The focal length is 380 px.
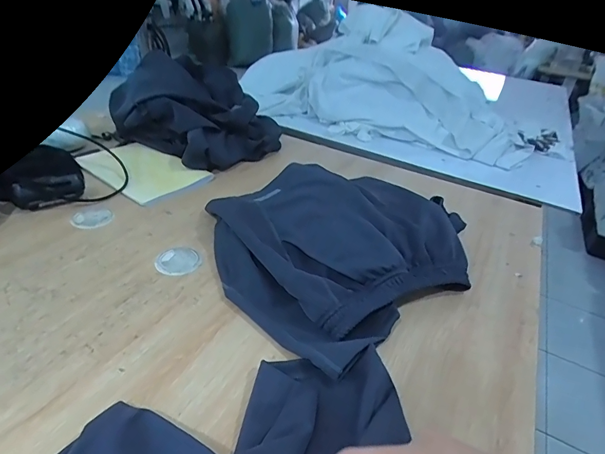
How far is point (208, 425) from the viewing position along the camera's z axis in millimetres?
372

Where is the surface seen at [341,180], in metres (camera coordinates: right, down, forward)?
(0.073, -0.087, 0.702)

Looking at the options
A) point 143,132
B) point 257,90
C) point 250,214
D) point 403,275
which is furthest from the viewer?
point 257,90

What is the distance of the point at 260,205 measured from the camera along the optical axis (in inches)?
24.75

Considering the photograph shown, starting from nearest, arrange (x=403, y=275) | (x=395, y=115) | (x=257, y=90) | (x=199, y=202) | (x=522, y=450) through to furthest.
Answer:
(x=522, y=450)
(x=403, y=275)
(x=199, y=202)
(x=395, y=115)
(x=257, y=90)

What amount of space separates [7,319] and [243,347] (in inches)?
11.21

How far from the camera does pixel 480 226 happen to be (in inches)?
29.64

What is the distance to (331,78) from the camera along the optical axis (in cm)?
121.2

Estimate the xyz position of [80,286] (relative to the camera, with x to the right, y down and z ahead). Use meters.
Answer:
(-0.300, 0.080, 0.512)

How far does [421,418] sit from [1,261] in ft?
1.924

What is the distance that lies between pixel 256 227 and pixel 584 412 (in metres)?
1.423

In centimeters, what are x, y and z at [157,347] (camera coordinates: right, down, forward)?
(-16.9, 14.2, 44.4)

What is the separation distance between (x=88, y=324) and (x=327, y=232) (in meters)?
0.335

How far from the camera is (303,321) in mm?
477

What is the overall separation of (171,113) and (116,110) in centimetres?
13.7

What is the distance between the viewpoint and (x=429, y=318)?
0.519 m

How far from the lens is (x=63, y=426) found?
35.8cm

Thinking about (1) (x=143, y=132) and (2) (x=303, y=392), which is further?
(1) (x=143, y=132)

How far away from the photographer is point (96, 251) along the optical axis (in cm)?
57.9

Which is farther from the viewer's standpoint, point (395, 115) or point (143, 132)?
point (395, 115)

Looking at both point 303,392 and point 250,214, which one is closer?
point 303,392

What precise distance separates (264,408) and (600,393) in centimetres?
158.3

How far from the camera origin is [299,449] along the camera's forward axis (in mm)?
340
